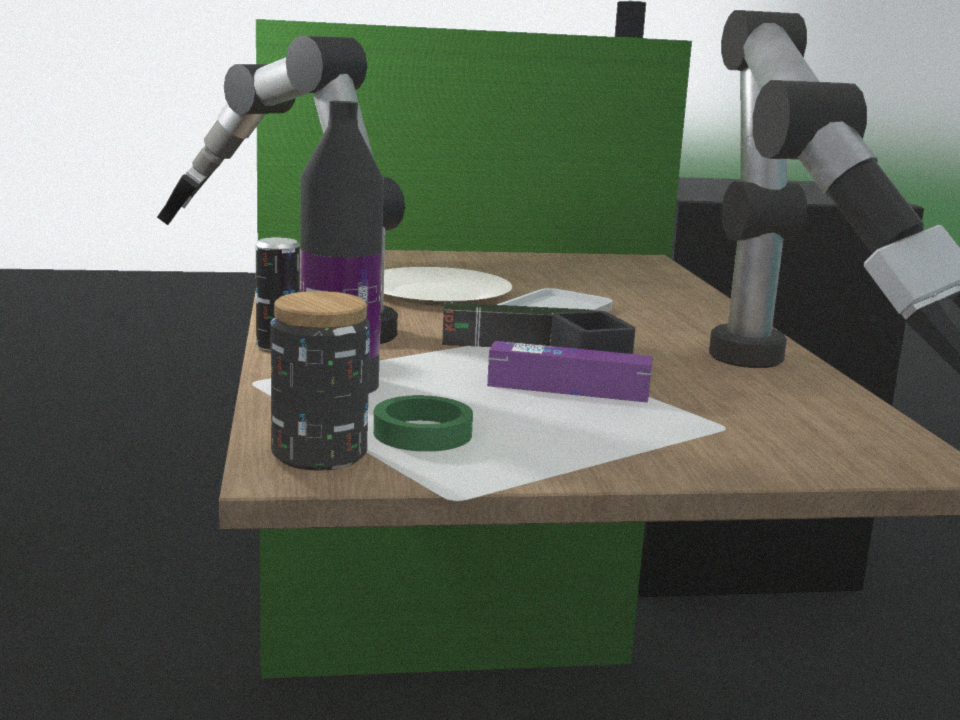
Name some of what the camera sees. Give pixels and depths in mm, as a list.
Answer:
- box [497, 324]: 1434 mm

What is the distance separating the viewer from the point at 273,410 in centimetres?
102.6

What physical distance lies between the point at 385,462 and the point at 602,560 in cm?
129.9

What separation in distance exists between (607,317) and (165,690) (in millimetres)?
1308

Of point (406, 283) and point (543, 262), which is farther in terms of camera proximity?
point (543, 262)

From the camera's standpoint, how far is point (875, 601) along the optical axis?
266.4 cm

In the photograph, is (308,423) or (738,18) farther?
(738,18)

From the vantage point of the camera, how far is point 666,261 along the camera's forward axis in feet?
6.701

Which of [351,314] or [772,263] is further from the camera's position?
[772,263]

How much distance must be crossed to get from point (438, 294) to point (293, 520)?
765 mm

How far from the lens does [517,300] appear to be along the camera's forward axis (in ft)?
5.413

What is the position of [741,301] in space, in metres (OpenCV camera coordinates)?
(0.328, -0.073, 1.411)

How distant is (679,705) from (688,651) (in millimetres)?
210

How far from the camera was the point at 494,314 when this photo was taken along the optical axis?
1.430 meters

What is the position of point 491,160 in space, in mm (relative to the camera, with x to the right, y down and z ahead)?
(20, -354, 2000)

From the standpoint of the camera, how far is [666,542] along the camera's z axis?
2.591 meters

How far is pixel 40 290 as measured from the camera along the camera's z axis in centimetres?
513.9

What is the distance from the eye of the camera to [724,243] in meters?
2.400
